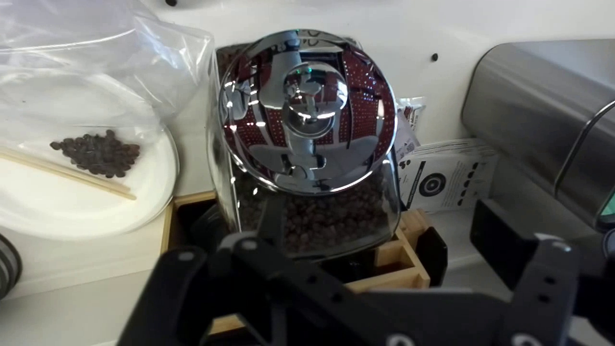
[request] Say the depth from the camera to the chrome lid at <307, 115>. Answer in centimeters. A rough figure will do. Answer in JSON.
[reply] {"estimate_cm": 23}
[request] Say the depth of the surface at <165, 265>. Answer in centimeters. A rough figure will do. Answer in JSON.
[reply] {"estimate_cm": 10}
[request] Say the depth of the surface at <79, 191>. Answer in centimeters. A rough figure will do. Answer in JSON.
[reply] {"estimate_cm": 41}
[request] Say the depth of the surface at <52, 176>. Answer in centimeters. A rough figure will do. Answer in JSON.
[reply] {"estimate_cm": 39}
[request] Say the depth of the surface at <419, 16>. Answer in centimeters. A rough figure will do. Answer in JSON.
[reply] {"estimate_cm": 39}
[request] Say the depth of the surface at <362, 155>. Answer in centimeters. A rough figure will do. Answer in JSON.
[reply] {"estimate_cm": 24}
